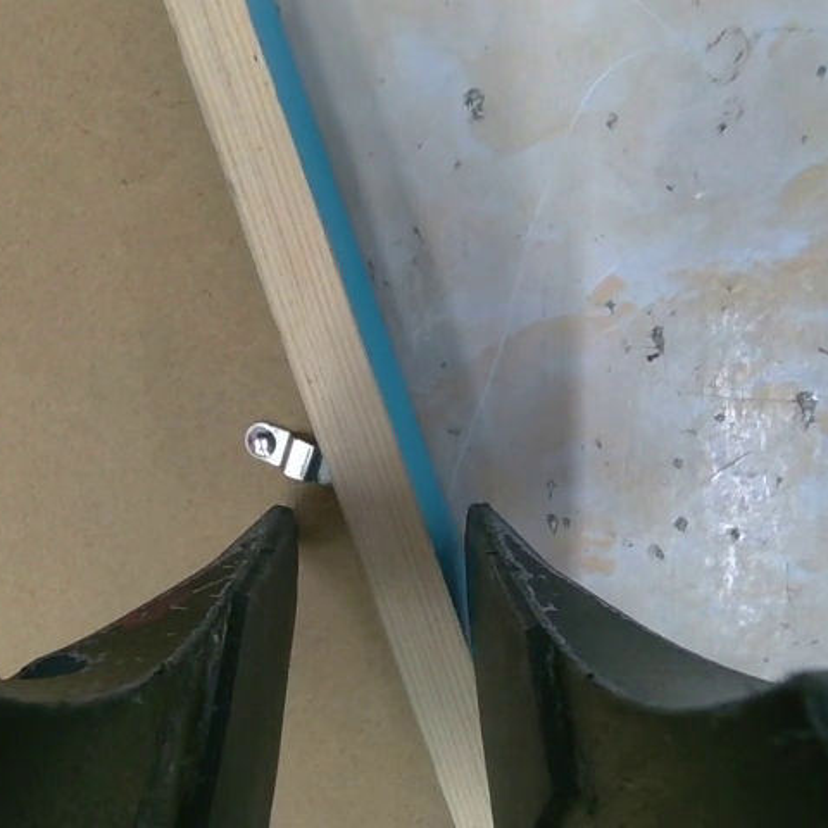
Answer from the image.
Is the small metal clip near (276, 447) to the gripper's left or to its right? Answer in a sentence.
In this image, the small metal clip near (276, 447) sits on the gripper's left.
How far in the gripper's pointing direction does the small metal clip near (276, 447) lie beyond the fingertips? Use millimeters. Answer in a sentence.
Projected onto the approach axis, the distance from the fingertips to the small metal clip near (276, 447) comes to 17 millimeters.
